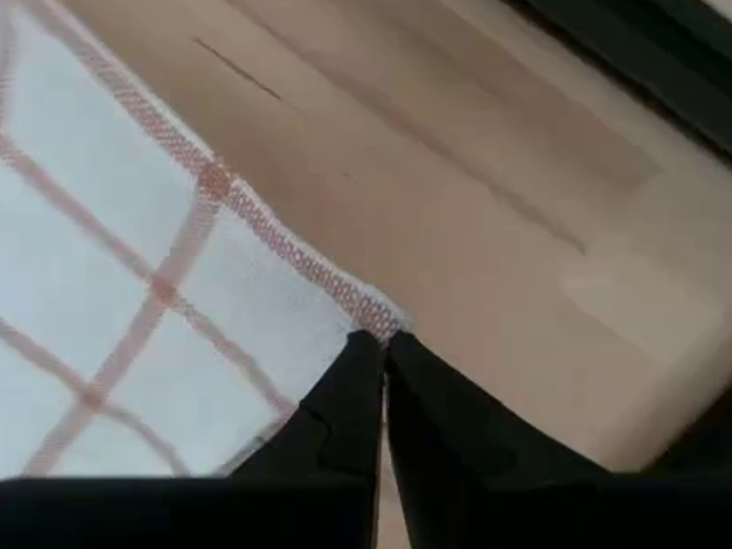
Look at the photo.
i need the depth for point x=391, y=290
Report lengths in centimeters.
16.5 centimeters

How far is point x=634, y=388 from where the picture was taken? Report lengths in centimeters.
17.2 centimeters

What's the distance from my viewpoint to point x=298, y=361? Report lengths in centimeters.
16.5 centimeters

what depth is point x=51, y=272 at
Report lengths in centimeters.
16.0 centimeters

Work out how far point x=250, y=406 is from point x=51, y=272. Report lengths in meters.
0.071 meters

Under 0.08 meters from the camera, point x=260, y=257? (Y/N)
N

